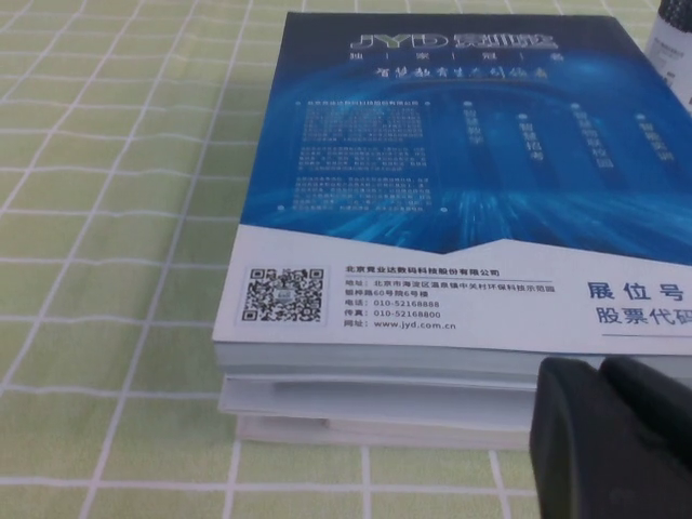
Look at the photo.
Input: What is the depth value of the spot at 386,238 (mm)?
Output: Roughly 253mm.
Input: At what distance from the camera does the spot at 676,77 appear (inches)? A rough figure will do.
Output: 15in, roughly.
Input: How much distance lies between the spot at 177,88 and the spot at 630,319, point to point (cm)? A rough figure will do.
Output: I get 36cm.
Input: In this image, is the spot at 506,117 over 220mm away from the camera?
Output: Yes.
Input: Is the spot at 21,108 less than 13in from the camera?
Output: No.
